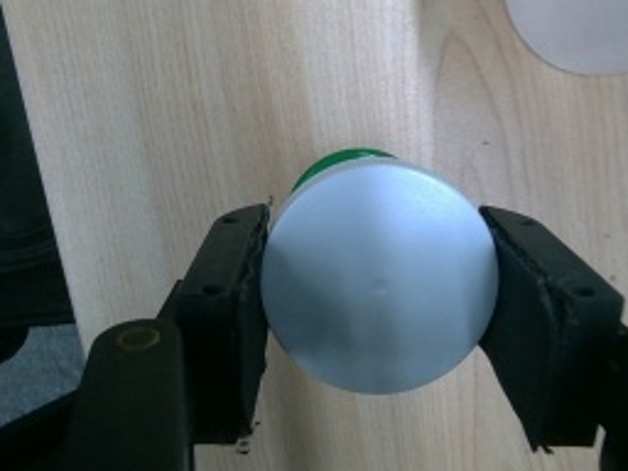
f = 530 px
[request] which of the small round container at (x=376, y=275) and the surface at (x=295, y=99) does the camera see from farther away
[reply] Looking at the small round container at (x=376, y=275) and the surface at (x=295, y=99), the one further back is the surface at (x=295, y=99).
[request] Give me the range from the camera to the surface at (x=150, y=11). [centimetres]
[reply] In camera coordinates, the surface at (x=150, y=11) has a depth of 15.7 centimetres.
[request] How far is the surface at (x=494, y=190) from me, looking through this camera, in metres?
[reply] The surface at (x=494, y=190) has a depth from the camera of 0.165 metres.
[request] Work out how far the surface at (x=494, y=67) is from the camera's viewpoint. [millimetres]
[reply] In this image, the depth of the surface at (x=494, y=67) is roughly 158 millimetres.
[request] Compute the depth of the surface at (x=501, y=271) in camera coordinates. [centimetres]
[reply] From the viewpoint of this photo, the surface at (x=501, y=271) is 8.9 centimetres away.
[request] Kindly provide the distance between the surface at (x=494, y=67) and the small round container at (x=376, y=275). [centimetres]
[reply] Measured point to point, the surface at (x=494, y=67) and the small round container at (x=376, y=275) are 10.1 centimetres apart.
